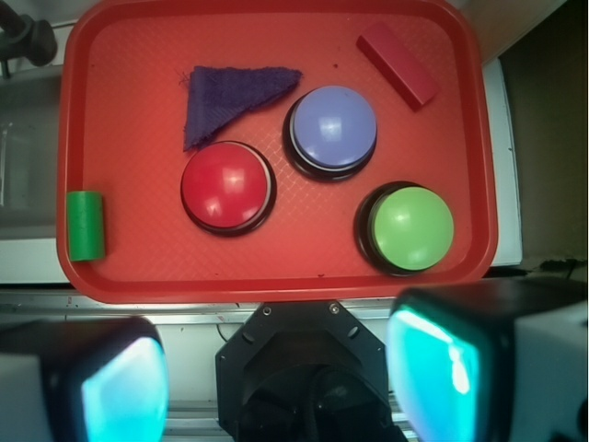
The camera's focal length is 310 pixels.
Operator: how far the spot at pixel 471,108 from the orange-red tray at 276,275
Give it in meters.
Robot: 0.250m
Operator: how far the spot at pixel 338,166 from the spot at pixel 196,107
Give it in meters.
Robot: 0.139m
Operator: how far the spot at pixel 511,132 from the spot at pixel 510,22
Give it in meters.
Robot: 0.110m
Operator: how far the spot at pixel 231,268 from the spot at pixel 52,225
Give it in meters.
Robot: 0.176m
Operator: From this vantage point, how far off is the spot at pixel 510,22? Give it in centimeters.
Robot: 23.9cm
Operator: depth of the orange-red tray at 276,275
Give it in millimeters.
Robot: 280mm
